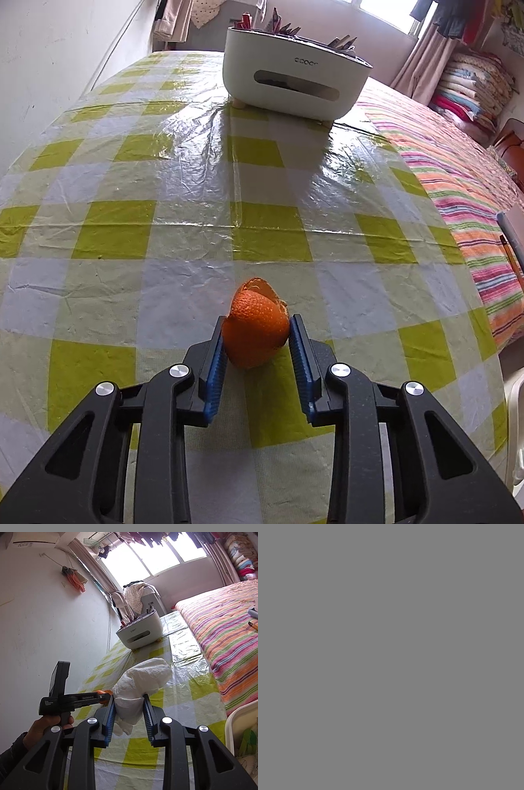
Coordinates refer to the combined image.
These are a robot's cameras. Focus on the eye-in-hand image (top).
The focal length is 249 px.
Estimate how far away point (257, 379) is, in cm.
12.2
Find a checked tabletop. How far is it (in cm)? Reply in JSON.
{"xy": [183, 194], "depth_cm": 18.4}
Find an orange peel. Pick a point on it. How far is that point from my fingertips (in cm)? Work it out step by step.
Where the fingertips would meet: at (257, 329), depth ≈ 13.1 cm
Orange peel: at (256, 330), depth ≈ 10.1 cm
Forward = object depth − fingertip depth = 10.1 − 13.1 = -3.0 cm
Right of the fingertips ≈ 0.0 cm
Down from the fingertips ≈ -0.7 cm
Total distance = √(forward² + right² + down²) = √((-3.0)² + 0.0² + (-0.7)²) = 3.1 cm
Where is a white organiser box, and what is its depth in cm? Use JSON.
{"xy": [292, 76], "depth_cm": 24.1}
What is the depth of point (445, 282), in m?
0.194
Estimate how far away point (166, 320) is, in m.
0.129
